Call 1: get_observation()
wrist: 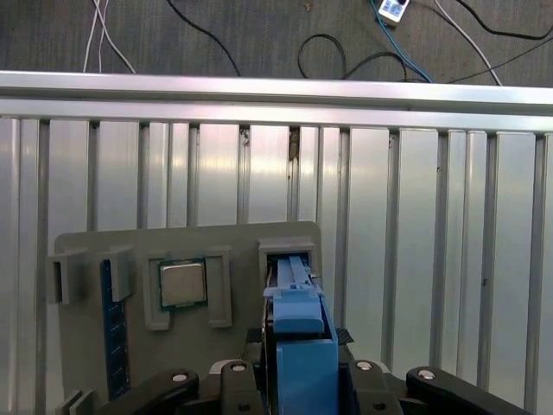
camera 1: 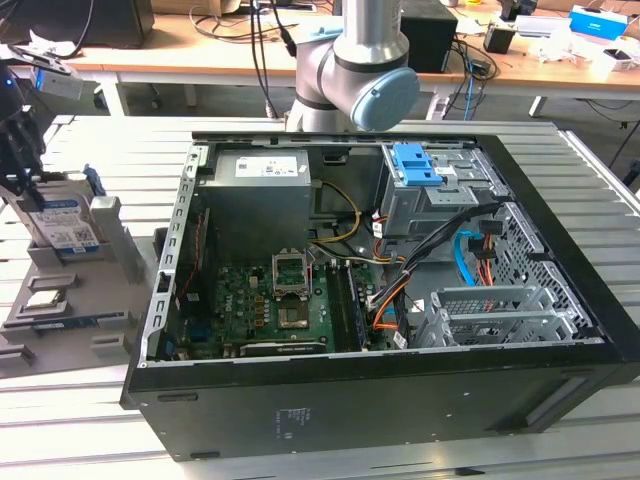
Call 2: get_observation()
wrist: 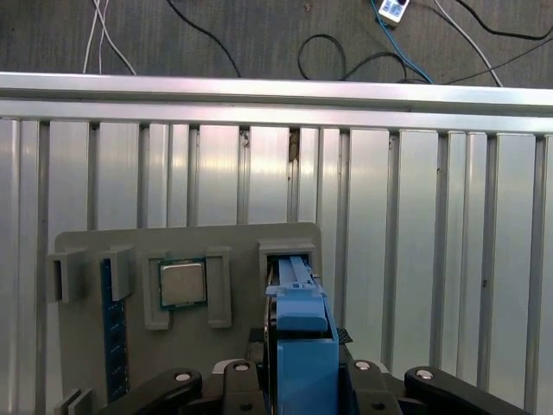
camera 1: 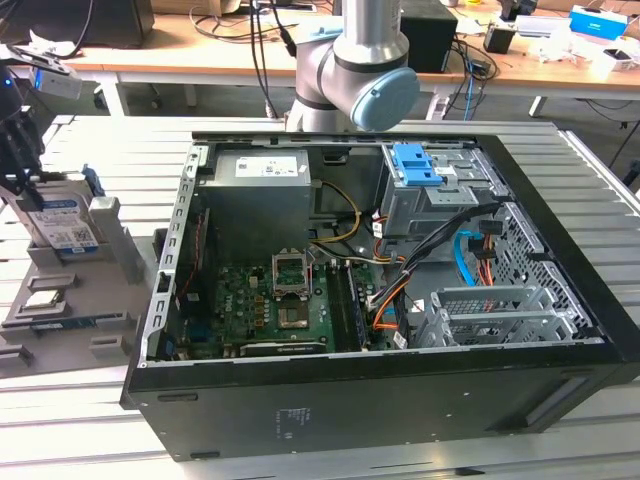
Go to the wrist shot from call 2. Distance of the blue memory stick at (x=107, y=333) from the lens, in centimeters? 24.0
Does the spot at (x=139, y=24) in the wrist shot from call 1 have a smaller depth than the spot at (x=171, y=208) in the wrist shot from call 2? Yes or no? no
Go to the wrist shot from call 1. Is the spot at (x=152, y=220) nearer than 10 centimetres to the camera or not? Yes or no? no
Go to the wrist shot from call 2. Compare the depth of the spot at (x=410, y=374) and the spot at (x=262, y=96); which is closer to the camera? spot at (x=410, y=374)
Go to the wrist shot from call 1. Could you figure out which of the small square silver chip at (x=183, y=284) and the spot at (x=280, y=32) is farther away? spot at (x=280, y=32)
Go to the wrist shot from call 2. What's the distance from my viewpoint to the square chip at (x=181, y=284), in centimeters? 25.5
